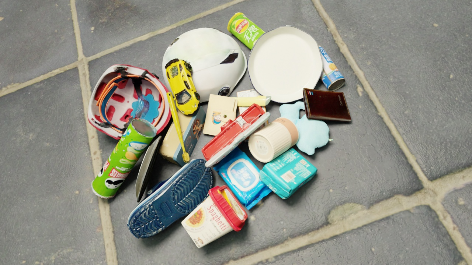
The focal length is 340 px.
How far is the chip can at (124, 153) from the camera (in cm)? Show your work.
Edges: (147, 121), (96, 195)
Physical span across the view ≈ 23.7 cm
Span in the image = √((147 − 96)² + (195 − 121)²) = 90 px
Distance from the camera = focal length × physical span / span in the image = 340 × 23.7 / 90 = 89.5 cm
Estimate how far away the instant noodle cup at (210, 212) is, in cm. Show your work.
Edges: (187, 233), (238, 199)
Physical span across the view ≈ 14.6 cm
Span in the image = √((238 − 187)² + (233 − 199)²) = 61 px
Distance from the camera = focal length × physical span / span in the image = 340 × 14.6 / 61 = 81.4 cm
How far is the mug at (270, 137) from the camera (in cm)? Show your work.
Edges: (250, 153), (295, 125)
Physical span across the view ≈ 13.3 cm
Span in the image = √((295 − 250)² + (153 − 125)²) = 53 px
Distance from the camera = focal length × physical span / span in the image = 340 × 13.3 / 53 = 85.3 cm
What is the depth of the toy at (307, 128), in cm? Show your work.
Edges: (284, 103), (312, 154)
Physical span across the view ≈ 15.4 cm
Span in the image = √((312 − 284)² + (154 − 103)²) = 58 px
Distance from the camera = focal length × physical span / span in the image = 340 × 15.4 / 58 = 90.3 cm
